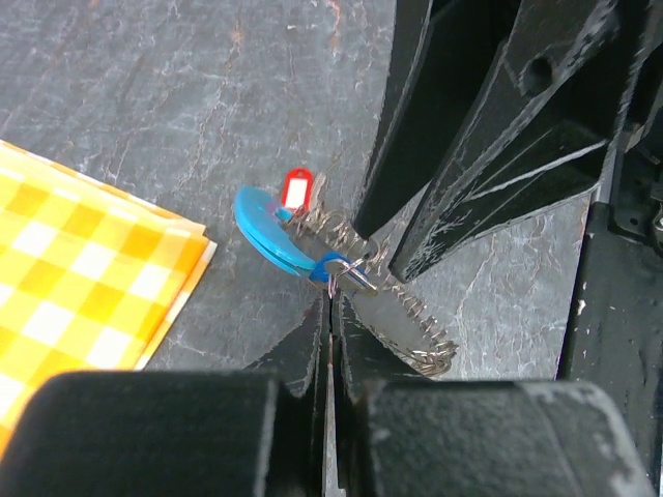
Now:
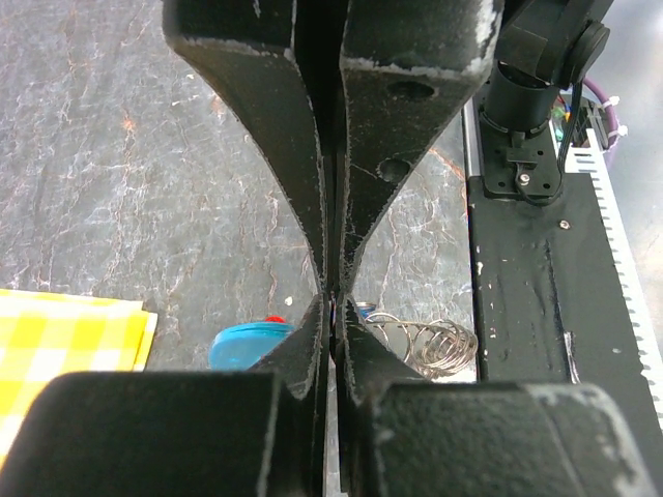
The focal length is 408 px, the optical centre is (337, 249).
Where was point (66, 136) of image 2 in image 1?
[171, 30]
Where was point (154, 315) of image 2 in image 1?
[214, 245]
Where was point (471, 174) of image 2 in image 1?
[598, 199]
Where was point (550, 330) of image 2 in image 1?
[647, 405]
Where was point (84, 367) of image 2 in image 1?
[129, 275]
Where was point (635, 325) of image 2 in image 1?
out of view
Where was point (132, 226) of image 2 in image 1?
[214, 143]
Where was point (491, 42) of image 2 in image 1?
moved
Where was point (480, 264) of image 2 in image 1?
[582, 303]
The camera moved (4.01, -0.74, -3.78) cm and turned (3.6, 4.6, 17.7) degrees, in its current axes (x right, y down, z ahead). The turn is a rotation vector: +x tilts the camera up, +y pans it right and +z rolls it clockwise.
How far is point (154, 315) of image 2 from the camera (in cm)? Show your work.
Match in image 1: (214, 245)
Lens distortion: small
With the camera's turn undone = (214, 245) rotated by (-3.6, -4.6, -17.7) degrees = (186, 314)
Disparity in x = 186 − 154 = 32 px
Pixels from centre = 186 − 337 = -151 px
Depth = (focal length × move right − pixels from centre × move ahead) / disparity = (408 × 4.01 − (-151) × (-3.78)) / 32 = (1636.08 − 570.78) / 32 = 1065.3 / 32 = 33.3 cm
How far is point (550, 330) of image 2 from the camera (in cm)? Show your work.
Match in image 1: (647, 405)
Lens distortion: small
With the camera's turn undone = (647, 405) rotated by (-3.6, -4.6, -17.7) degrees = (638, 331)
Disparity in x = 638 − 550 = 88 px
Pixels from centre = 638 − 337 = 301 px
Depth = (focal length × move right − pixels from centre × move ahead) / disparity = (408 × 4.01 − 301 × (-3.78)) / 88 = (1636.08 − (-1137.78)) / 88 = 2773.86 / 88 = 31.5 cm
